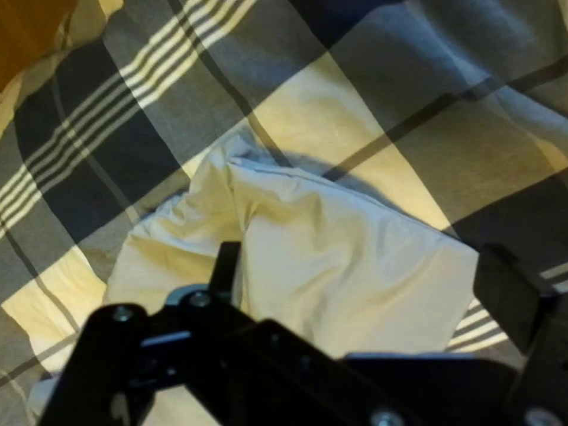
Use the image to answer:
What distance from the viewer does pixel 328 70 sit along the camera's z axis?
12.74 inches

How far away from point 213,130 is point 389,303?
200mm

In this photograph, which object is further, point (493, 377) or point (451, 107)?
point (451, 107)

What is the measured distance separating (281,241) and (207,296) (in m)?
0.221

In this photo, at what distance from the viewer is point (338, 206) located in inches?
12.66

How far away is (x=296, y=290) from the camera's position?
1.123 feet

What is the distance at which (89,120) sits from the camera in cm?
40.3

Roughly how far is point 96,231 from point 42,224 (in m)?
0.072

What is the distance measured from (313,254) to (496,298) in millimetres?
194

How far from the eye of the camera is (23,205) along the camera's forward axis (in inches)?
18.01

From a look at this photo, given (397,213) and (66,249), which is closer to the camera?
(397,213)

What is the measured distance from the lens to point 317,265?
1.101 feet

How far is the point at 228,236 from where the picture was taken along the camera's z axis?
0.369m

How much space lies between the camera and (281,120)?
34.4cm

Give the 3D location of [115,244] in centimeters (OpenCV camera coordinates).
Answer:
(-16.6, 3.1, 42.4)

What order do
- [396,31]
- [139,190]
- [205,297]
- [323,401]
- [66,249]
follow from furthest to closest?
[66,249] > [139,190] > [396,31] > [205,297] > [323,401]

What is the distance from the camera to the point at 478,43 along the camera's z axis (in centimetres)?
29.6

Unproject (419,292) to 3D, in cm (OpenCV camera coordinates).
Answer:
(10.4, 6.1, 33.5)

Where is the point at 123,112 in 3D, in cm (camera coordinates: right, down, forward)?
(-14.5, -9.0, 38.9)

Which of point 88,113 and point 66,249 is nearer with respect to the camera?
point 88,113

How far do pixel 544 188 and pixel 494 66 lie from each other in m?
0.090

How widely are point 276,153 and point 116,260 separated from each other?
189 millimetres

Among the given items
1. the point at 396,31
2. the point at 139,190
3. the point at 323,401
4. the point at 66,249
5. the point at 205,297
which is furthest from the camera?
the point at 66,249
